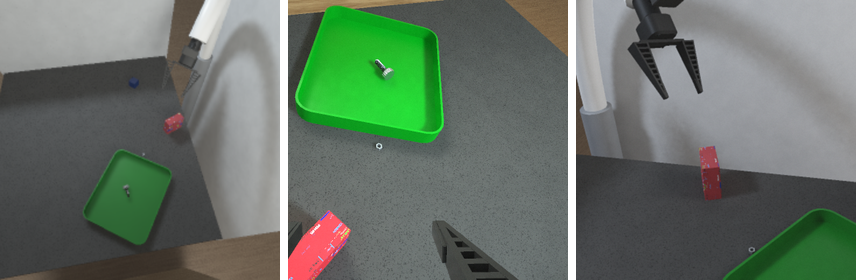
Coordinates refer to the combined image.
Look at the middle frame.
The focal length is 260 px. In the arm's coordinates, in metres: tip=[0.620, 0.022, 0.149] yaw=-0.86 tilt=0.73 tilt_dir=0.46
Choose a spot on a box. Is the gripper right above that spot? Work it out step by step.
Box: at (314, 250)
Going straight down, the gripper lands at: (340, 271)
Gap right in the image ≈ -0.031 m
Gap up in the image ≈ 0.011 m
Image right, in the arm's axes = (cos(yaw), sin(yaw)) = (cos(-0.86), sin(-0.86)) = (0.652, -0.758)
Image up, in the arm's axes = (-sin(yaw), cos(yaw)) = (0.758, 0.652)
Move = gap right × image right + gap up × image up = -0.031 × (0.652, -0.758) + 0.011 × (0.758, 0.652) = (-0.012, 0.031) m
New position = tip + move = (0.620, 0.022) + (-0.012, 0.031) = (0.608, 0.053) m
Distance to move = √((-0.012)² + 0.031²) = 0.033 m
Lined up (within 0.02 m)? 0.033 ≥ 0.02, so no
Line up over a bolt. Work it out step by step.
Bolt: at (387, 73)
Going straight down, the gripper lands at: (340, 271)
Gap right in the image ≈ 0.056 m
Gap up in the image ≈ 0.337 m
Image right, in the arm's axes = (cos(yaw), sin(yaw)) = (cos(-0.86), sin(-0.86)) = (0.652, -0.758)
Image up, in the arm's axes = (-sin(yaw), cos(yaw)) = (0.758, 0.652)
Move = gap right × image right + gap up × image up = 0.056 × (0.652, -0.758) + 0.337 × (0.758, 0.652) = (0.292, 0.177) m
New position = tip + move = (0.620, 0.022) + (0.292, 0.177) = (0.912, 0.199) m
Distance to move = √(0.292² + 0.177²) = 0.341 m
Already lined up (within 0.02 m)? 0.341 ≥ 0.02, so no
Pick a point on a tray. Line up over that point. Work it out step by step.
Tray: at (362, 84)
Going straight down, the gripper lands at: (340, 271)
Gap right in the image ≈ 0.012 m
Gap up in the image ≈ 0.319 m
Image right, in the arm's axes = (cos(yaw), sin(yaw)) = (cos(-0.86), sin(-0.86)) = (0.652, -0.758)
Image up, in the arm's axes = (-sin(yaw), cos(yaw)) = (0.758, 0.652)
Move = gap right × image right + gap up × image up = 0.012 × (0.652, -0.758) + 0.319 × (0.758, 0.652) = (0.250, 0.199) m
New position = tip + move = (0.620, 0.022) + (0.250, 0.199) = (0.870, 0.221) m
Distance to move = √(0.250² + 0.199²) = 0.320 m
Already lined up (within 0.02 m)? 0.320 ≥ 0.02, so no
